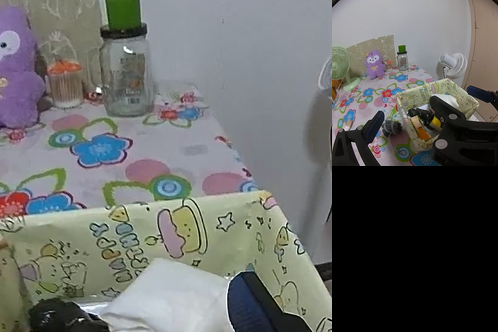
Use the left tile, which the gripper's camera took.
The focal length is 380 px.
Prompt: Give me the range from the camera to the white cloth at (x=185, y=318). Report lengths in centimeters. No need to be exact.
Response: 19 cm, roughly.

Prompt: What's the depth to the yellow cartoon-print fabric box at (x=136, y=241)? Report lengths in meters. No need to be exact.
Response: 0.25 m from the camera.

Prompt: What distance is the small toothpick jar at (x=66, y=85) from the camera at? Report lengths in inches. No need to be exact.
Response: About 24 in from the camera.

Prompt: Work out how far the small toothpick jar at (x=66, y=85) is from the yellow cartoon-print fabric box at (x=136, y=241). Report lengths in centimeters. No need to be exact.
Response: Around 43 cm.

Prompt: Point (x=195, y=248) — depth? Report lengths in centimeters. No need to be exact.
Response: I'd say 26 cm.

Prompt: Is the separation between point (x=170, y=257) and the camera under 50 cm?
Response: Yes.

